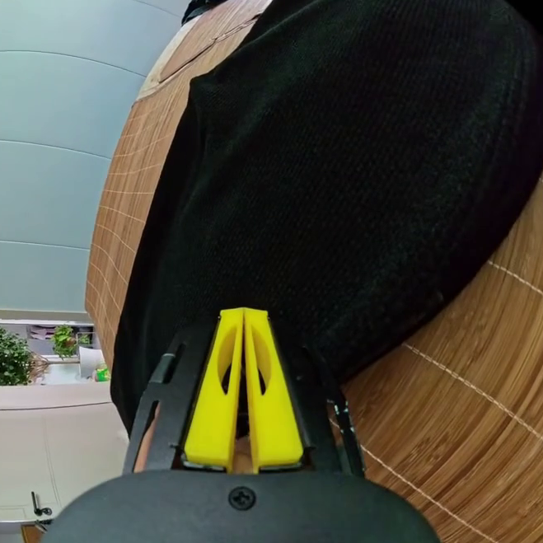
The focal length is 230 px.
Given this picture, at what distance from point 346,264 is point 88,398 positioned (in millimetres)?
2566

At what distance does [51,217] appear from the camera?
98.9cm

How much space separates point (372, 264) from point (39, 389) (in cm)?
272.5

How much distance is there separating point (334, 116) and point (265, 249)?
0.113 meters

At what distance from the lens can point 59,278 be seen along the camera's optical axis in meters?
1.107

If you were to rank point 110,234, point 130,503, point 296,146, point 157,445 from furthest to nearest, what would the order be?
point 110,234
point 296,146
point 157,445
point 130,503

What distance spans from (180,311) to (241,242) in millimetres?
115

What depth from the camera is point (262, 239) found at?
182 millimetres

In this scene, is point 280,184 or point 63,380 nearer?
point 280,184

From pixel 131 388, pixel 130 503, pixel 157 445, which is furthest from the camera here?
pixel 131 388

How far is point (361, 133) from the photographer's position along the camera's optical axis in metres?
0.139

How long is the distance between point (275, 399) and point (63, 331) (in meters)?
3.942

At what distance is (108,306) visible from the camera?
0.523m

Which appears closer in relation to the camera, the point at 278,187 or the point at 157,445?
the point at 157,445

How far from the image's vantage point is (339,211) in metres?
0.146

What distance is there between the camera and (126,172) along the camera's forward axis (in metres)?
0.583

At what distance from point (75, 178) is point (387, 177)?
159.9 cm

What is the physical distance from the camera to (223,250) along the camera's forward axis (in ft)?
0.678

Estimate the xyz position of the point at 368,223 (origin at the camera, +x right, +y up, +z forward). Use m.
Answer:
(0.058, 0.030, 0.134)

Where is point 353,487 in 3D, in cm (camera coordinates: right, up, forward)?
(2.3, -5.1, 4.0)

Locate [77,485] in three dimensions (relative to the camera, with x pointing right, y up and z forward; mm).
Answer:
(-1358, -1456, 775)

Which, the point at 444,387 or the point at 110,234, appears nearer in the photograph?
the point at 444,387

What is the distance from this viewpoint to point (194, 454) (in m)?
0.050
